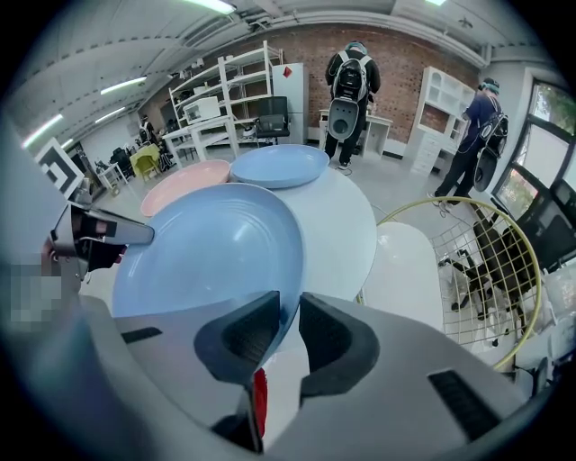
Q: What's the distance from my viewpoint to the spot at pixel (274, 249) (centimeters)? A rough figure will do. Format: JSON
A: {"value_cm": 14}
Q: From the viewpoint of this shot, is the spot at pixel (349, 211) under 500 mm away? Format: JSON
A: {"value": true}
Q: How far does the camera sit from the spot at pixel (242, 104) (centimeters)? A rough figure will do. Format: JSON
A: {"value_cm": 241}
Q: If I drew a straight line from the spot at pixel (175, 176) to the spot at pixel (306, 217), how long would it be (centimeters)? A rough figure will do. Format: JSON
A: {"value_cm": 42}
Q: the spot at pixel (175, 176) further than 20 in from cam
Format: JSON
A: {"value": false}
